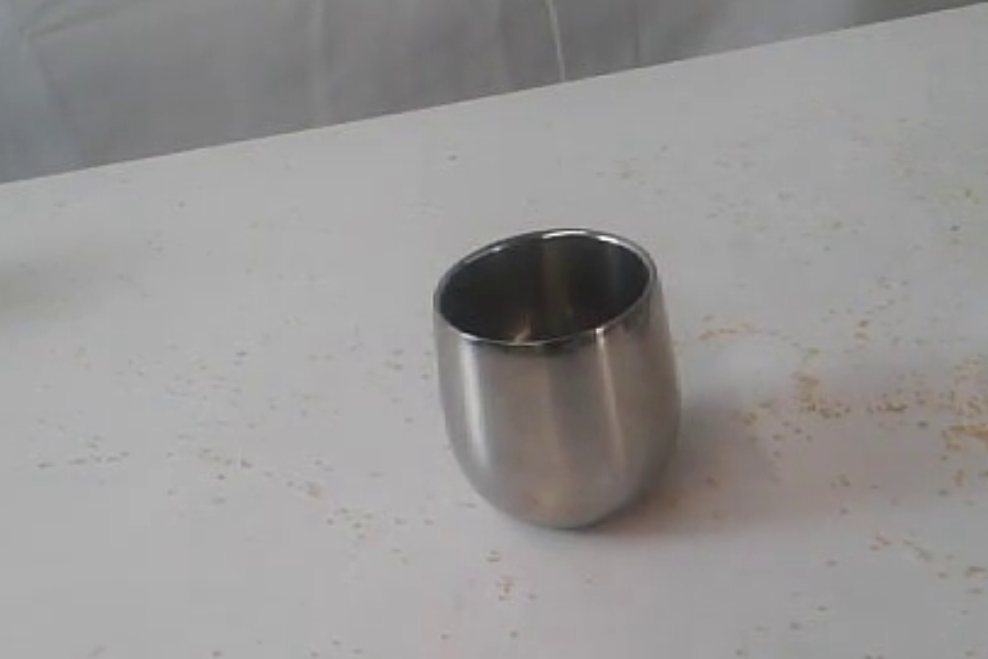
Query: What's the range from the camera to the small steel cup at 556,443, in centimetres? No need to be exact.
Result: 34 centimetres
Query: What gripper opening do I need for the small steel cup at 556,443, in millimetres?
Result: 68 millimetres
